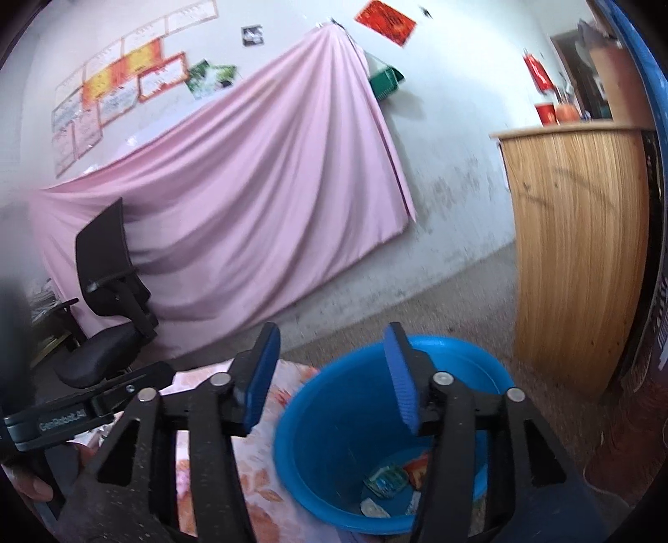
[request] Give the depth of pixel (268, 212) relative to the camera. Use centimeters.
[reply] roughly 98.3 centimeters
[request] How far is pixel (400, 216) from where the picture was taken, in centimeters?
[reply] roughly 107.7 centimeters
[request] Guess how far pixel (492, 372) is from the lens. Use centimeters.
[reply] roughly 21.8 centimeters
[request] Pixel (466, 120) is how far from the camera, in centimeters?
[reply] roughly 113.4 centimeters
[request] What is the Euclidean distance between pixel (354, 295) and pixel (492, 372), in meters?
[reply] roughly 0.981 meters
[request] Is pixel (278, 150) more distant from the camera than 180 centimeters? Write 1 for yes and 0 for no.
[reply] 0
